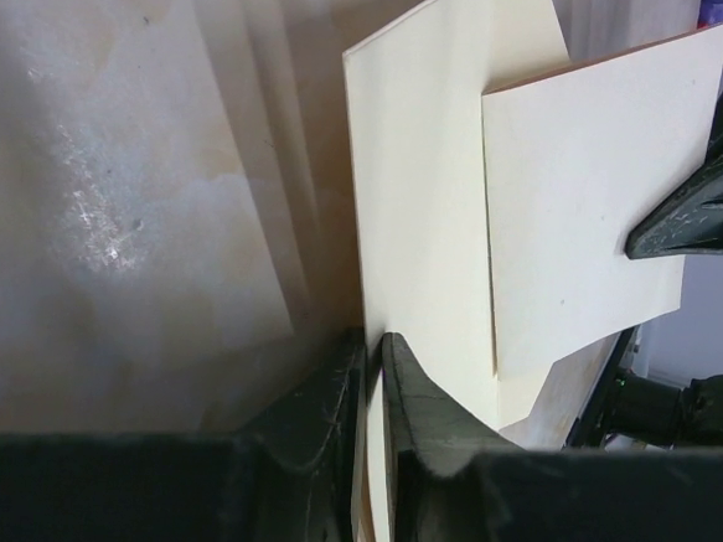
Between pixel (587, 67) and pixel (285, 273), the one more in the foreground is pixel (285, 273).
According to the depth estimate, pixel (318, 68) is 120 mm from the camera.
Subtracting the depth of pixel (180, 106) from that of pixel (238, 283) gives 20 mm.
